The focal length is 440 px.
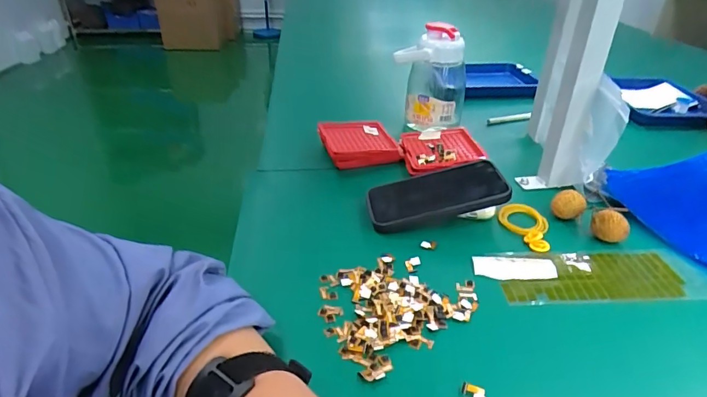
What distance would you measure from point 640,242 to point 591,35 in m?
0.233

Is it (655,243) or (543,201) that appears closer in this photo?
(655,243)

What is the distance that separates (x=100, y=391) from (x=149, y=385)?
0.130ft

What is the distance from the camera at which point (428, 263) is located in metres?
0.451

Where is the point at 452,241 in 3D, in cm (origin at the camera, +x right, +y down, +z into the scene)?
(10.8, 4.7, 47.7)

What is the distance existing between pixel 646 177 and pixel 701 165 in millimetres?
135

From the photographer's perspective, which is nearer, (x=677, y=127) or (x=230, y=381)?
(x=230, y=381)

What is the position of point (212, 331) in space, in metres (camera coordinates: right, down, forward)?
(-0.092, 0.086, 0.283)

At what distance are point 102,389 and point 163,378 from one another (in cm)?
5.1

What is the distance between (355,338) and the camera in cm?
36.1

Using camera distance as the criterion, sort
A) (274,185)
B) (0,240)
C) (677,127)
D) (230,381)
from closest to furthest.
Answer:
(0,240) → (230,381) → (274,185) → (677,127)

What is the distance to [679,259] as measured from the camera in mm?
462

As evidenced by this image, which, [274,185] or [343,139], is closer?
[274,185]

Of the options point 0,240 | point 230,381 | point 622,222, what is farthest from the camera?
point 622,222

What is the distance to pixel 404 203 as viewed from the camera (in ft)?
1.652

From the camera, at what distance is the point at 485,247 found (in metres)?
0.472

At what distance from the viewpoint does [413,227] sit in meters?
0.485

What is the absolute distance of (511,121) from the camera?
0.765 metres

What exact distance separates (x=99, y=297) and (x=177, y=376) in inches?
2.65

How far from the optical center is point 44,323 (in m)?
0.221

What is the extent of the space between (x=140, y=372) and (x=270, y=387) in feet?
0.275

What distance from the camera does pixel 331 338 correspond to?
365 mm

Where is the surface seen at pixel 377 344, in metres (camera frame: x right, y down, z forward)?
(0.020, 0.119, 0.357)
